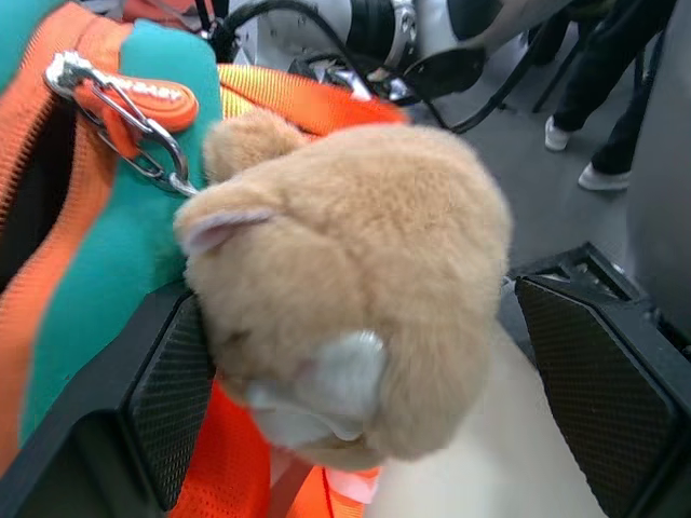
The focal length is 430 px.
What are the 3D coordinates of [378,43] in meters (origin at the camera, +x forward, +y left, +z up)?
(0.294, -0.023, 0.151)

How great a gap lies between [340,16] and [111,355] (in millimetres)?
281

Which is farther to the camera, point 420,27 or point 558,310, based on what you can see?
point 420,27

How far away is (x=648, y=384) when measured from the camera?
0.061m

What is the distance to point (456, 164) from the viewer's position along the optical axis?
8.8 cm

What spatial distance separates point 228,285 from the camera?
0.078m

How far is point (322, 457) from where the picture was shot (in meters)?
0.095

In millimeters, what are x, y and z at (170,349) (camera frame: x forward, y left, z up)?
(68, 28, -14)

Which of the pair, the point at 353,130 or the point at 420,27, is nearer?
the point at 353,130

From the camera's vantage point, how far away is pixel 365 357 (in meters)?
0.076

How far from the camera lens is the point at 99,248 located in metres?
0.089

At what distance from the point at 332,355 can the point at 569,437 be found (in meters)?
0.048

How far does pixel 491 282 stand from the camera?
0.084 metres

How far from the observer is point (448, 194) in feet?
0.272
